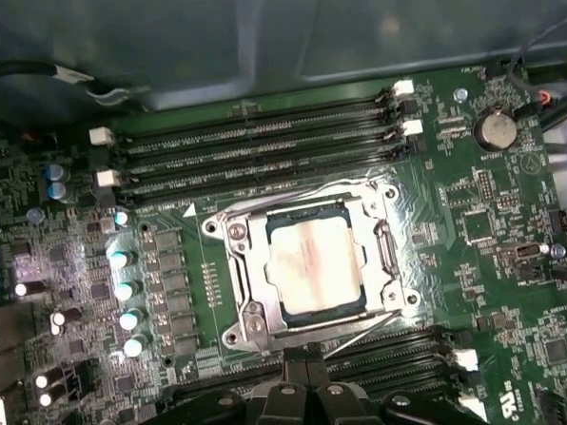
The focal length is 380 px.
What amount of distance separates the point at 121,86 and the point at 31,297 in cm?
10.8

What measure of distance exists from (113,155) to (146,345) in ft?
0.303

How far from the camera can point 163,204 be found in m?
0.187

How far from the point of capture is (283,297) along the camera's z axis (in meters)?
0.182

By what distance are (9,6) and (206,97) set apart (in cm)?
9.4

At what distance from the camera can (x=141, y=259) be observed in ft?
0.603

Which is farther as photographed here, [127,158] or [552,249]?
[552,249]

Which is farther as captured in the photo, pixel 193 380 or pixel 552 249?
pixel 552 249

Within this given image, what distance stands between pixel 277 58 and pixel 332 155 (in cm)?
5.6

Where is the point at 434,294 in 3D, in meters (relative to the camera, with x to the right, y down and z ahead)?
(0.079, 0.043, 0.197)

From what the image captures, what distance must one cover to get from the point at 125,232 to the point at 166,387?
0.077 meters

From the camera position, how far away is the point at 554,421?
0.194 metres

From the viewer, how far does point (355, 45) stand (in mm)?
168

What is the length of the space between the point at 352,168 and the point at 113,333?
144mm

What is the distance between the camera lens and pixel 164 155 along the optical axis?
0.186 metres

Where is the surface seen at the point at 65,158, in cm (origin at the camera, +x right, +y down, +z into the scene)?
(-10.8, -2.7, 18.5)

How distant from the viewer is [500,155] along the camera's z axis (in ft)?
0.684

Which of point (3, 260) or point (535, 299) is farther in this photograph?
point (535, 299)

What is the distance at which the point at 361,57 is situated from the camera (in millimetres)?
182

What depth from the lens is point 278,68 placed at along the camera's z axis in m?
0.176

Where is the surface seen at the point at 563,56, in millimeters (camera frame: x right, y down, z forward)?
(171, -95, 231)
